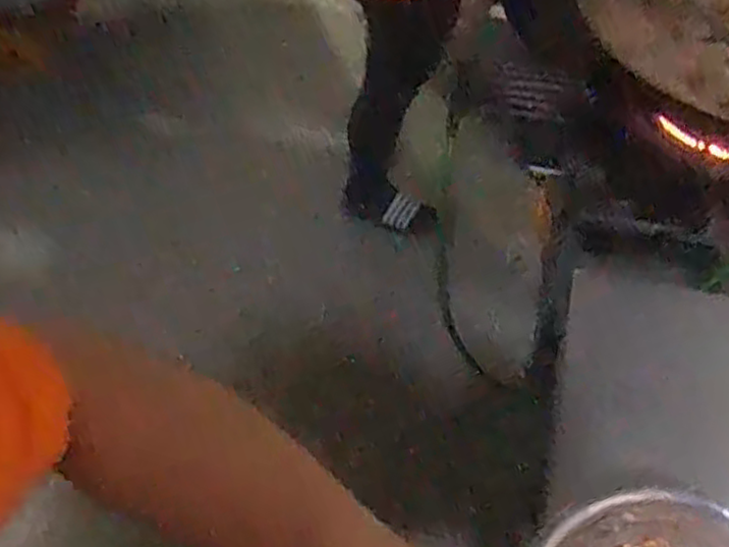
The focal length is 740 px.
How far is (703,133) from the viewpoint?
1195 millimetres

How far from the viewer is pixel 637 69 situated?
1.195 m

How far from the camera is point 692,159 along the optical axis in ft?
3.991

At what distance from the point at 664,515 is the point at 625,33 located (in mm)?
932

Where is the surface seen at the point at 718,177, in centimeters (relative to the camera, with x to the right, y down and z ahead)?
(60.1, -16.0, 120.5)

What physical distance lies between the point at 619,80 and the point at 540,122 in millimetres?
146

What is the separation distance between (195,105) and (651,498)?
0.391 metres

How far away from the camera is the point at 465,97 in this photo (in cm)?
129.4

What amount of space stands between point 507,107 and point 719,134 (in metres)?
0.352

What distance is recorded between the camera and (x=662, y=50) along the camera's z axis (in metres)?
1.166

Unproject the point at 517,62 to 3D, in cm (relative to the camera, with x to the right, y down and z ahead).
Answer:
(25.9, -34.1, 122.5)

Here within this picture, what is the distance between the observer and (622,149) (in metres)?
1.266

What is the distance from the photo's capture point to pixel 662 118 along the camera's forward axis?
1213 mm

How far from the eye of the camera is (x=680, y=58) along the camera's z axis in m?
1.162

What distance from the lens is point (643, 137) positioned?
1243 millimetres

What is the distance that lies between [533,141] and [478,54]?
18.3 cm

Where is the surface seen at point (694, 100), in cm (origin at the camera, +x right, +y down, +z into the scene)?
(54.2, -27.9, 117.8)
